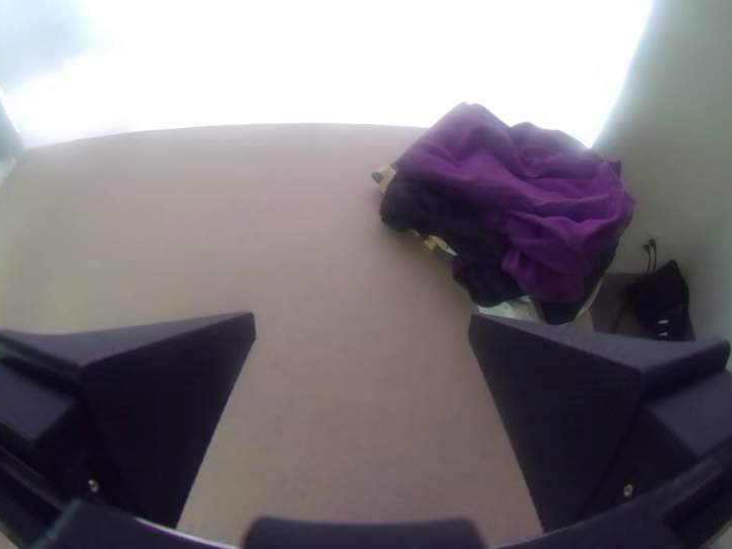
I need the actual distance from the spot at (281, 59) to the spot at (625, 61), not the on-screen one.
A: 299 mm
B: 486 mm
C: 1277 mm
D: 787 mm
D

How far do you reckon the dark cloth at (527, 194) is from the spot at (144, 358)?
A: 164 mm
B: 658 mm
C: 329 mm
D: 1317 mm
C

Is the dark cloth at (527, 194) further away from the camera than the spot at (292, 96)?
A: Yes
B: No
B

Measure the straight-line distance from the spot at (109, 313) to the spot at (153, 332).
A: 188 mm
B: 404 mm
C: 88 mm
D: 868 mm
B

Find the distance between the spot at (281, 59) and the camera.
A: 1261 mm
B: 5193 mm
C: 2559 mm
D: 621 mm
D

